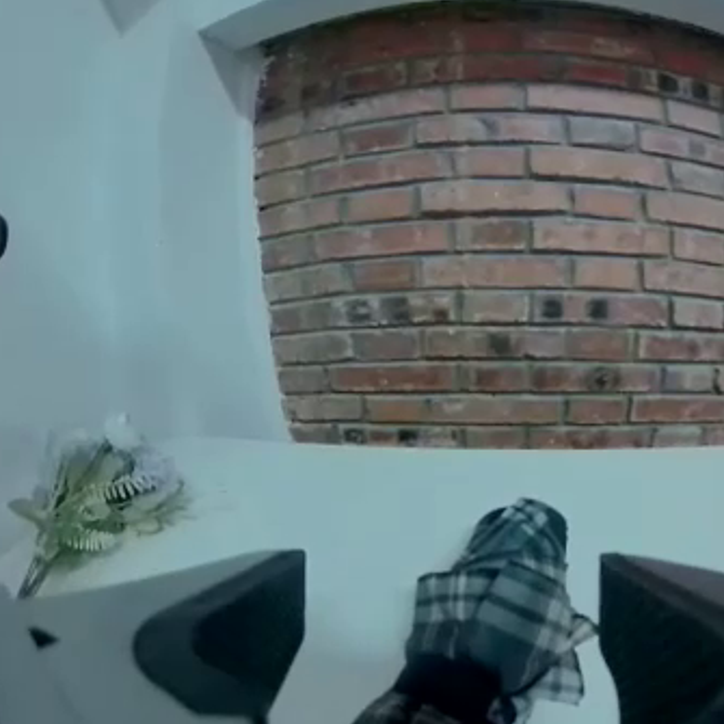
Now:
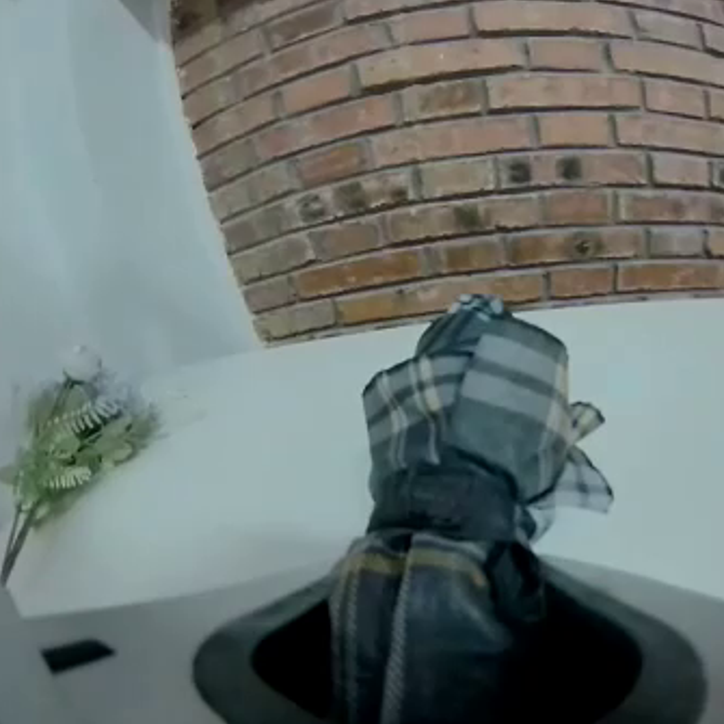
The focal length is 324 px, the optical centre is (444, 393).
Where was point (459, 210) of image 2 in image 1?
[493, 336]
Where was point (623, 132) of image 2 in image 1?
[649, 278]
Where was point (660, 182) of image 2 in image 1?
[678, 325]
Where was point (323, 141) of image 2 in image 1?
[379, 253]
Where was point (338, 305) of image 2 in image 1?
[366, 403]
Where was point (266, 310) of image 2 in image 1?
[297, 393]
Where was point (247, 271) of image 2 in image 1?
[286, 354]
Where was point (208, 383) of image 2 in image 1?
[238, 469]
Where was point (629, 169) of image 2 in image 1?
[652, 312]
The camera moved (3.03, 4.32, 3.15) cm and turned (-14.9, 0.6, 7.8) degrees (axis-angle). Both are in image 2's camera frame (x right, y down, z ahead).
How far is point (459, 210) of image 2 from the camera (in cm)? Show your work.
In image 1: (493, 336)
Lens distortion: too large to triangulate
Depth by eye ≈ 46.4 cm
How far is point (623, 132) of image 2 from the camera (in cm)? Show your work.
In image 1: (649, 278)
Lens distortion: too large to triangulate
Depth by eye ≈ 38.0 cm
